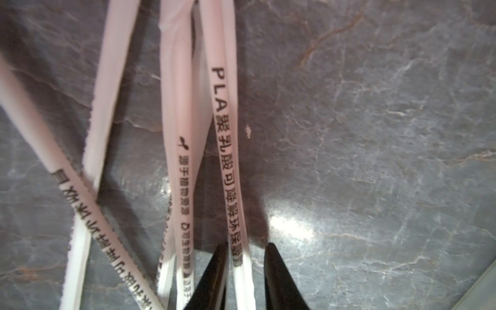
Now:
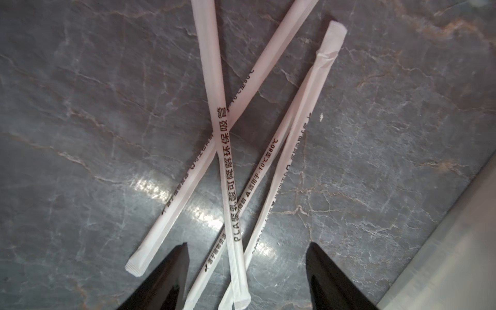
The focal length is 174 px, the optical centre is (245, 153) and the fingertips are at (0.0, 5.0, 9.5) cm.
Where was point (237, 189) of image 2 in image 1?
[147, 260]
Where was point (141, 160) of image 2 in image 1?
[15, 246]
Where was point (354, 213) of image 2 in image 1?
[346, 253]
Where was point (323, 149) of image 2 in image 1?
[267, 177]
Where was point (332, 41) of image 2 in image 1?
out of view
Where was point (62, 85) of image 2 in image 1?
out of view
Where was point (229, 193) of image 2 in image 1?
[121, 277]
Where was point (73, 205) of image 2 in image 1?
out of view
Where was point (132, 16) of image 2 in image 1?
out of view
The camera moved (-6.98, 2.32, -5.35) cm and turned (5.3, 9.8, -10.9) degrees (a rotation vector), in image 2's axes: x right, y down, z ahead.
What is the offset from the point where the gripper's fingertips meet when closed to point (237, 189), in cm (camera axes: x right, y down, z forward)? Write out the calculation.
In image 1: (147, 260)
Lens distortion: small
Corrected for the turn = (147, 260) rotated by (-5.3, -9.8, 10.9) degrees = (69, 272)
Shift in x = 69 - 237 = -168 px
Pixels from centre = 69 - 245 = -176 px
Depth = (focal length * move right - pixels from centre * move ahead) / shift = (174 * (-6.98) - (-176) * (-5.35)) / (-168) = (-1214.52 - 941.6) / (-168) = -2156.12 / (-168) = 12.8 cm
Right of the camera ≈ -0.6 cm
Down from the camera ≈ 2.4 cm
Offset = (right, down, depth) - fingertips = (-0.6, 2.4, 12.8) - (0.0, 5.0, 9.5) = (-0.6, -2.6, 3.3) cm
Between the fingers? no
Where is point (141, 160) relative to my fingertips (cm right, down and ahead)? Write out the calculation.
In image 1: (15, 246)
Lens distortion: small
Corrected for the turn = (15, 246) rotated by (-5.3, -9.8, 10.9) degrees = (-134, 236)
Shift in x = -134 - 141 = -275 px
Pixels from centre = -134 - 245 = -379 px
Depth = (focal length * move right - pixels from centre * move ahead) / shift = (174 * (-6.98) - (-379) * (-5.35)) / (-275) = (-1214.52 - 2027.65) / (-275) = -3242.17 / (-275) = 11.8 cm
Right of the camera = (x - centre x) * depth / focal length = (141 - 245) * 11.8 / 174 = -7.1 cm
Down from the camera = (y - centre y) * depth / focal length = (160 - 153) * 11.8 / 174 = 0.5 cm
Offset = (right, down, depth) - fingertips = (-7.1, 0.5, 11.8) - (0.0, 5.0, 9.5) = (-7.1, -4.5, 2.3) cm
Between the fingers? no
